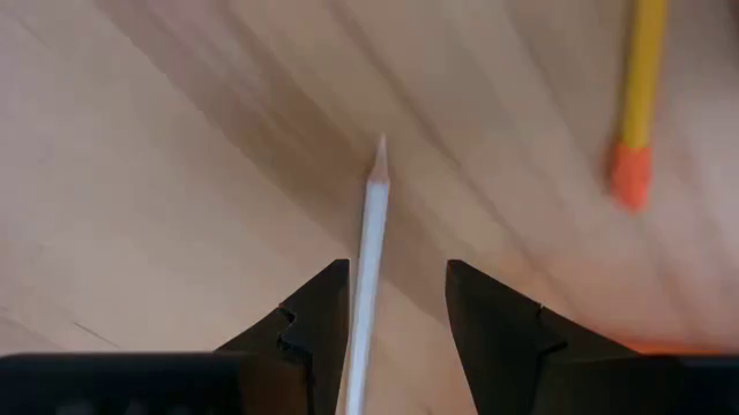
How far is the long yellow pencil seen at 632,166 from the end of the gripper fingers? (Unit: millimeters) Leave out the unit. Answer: 91
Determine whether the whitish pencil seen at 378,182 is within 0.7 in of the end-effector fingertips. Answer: no
